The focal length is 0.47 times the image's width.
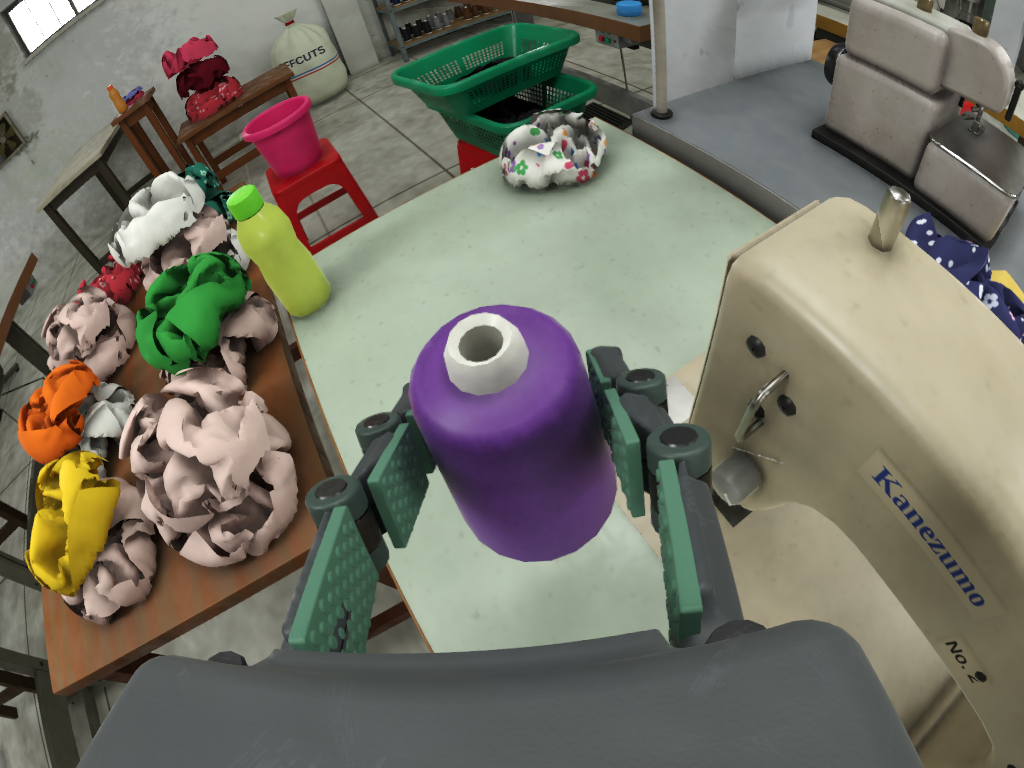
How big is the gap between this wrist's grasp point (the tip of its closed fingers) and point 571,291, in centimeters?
33.3

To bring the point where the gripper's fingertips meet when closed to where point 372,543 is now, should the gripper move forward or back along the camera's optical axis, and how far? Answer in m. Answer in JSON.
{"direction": "back", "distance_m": 0.051}

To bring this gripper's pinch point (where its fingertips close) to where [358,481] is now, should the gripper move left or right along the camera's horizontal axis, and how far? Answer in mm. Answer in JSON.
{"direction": "left", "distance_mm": 41}

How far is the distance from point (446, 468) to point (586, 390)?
0.153ft

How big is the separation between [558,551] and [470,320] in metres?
0.103

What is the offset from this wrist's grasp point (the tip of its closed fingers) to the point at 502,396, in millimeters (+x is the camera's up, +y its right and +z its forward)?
(8, -3, -49)

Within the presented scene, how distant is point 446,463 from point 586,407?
4.3 cm

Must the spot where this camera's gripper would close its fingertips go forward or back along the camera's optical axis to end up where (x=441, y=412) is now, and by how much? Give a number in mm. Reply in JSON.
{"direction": "back", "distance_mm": 46}

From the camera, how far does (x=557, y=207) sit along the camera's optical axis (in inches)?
22.02

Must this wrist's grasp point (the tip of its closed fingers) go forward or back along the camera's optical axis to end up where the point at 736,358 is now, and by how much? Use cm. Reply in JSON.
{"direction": "forward", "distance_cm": 2.7}

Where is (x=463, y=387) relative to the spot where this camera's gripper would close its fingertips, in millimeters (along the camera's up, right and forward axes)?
(10, -13, -47)

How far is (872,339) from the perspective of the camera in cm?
13.2

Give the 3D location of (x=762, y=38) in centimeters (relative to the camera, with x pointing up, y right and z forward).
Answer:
(60.8, 44.1, 61.7)

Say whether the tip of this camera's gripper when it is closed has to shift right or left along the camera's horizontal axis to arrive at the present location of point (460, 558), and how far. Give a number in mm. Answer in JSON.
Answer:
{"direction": "left", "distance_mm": 40}

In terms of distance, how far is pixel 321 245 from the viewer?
165.9 cm

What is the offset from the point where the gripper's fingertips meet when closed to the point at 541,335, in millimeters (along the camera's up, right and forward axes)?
(24, 7, -40)

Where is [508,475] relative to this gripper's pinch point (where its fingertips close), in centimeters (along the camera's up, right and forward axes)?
(-1.4, -0.2, -4.1)

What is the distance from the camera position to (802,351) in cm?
15.4

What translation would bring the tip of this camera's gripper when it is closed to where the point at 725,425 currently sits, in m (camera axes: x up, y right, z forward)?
(-0.011, 0.112, 0.067)

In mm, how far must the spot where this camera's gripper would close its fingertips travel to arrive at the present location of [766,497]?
158
